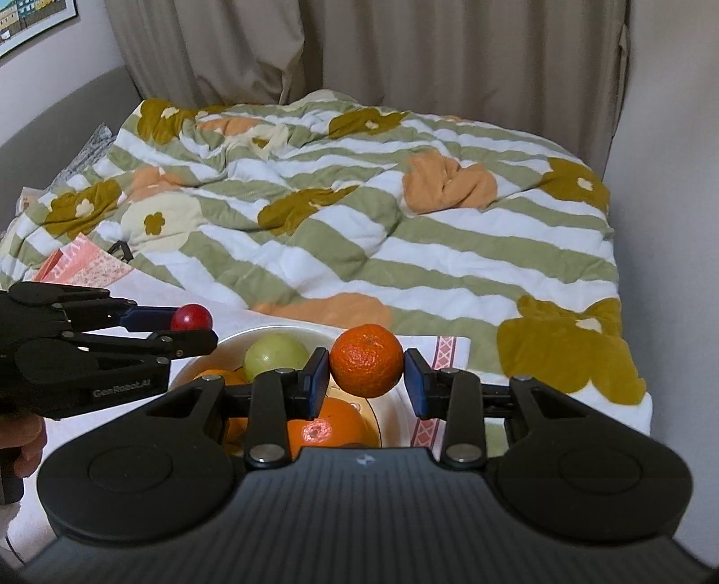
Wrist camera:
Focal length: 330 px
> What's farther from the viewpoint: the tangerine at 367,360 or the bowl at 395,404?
The bowl.
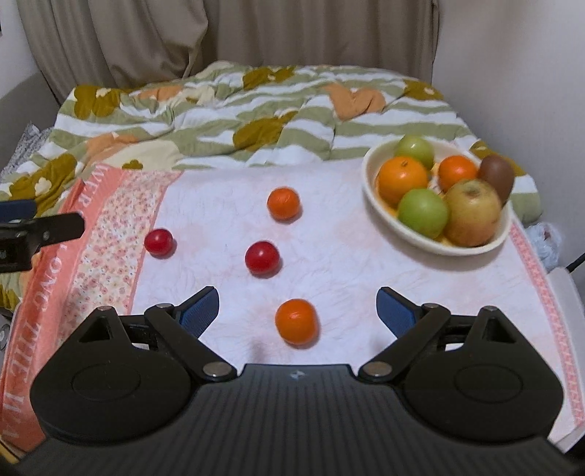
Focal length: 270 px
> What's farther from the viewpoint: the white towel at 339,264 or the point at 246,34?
The point at 246,34.
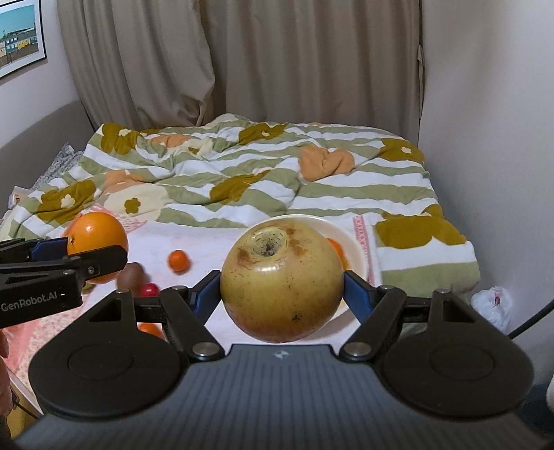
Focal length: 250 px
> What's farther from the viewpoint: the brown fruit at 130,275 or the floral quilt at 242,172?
The floral quilt.
